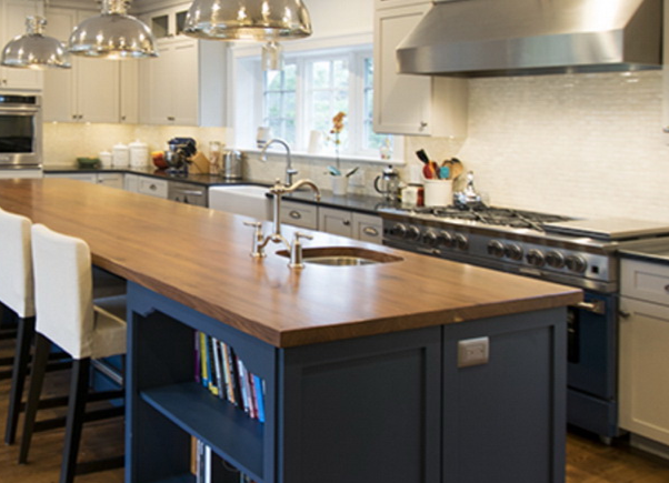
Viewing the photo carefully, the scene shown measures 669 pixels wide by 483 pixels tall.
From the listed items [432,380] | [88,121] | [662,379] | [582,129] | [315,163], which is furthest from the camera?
[88,121]

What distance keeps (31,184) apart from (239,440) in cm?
426

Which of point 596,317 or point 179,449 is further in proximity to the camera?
point 596,317

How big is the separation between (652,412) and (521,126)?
1.86 m

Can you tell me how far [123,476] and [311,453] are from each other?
1.55 meters

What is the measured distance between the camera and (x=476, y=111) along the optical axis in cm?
498

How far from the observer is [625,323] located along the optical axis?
349 cm

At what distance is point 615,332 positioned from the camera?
3.52m

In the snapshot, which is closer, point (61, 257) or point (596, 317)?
point (61, 257)

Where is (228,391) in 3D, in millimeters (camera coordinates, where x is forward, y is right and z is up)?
(2635, -327, -463)

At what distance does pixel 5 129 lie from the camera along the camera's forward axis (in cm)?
770

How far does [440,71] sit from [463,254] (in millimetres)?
999

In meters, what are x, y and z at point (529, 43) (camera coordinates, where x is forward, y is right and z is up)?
(3.85, 0.91, 0.93)

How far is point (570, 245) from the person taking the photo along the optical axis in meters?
3.59

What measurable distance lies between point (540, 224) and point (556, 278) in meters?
0.41

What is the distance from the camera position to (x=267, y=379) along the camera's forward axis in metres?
1.98

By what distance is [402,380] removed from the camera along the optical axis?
7.03 feet

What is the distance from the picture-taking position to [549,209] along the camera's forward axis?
4.55m

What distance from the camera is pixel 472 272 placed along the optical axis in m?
2.72

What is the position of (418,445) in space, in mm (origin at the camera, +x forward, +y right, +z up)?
(2189, 218, -527)

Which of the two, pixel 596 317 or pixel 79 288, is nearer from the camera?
pixel 79 288

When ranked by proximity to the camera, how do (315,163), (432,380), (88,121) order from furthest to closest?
(88,121) > (315,163) > (432,380)

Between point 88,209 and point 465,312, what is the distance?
9.68 feet
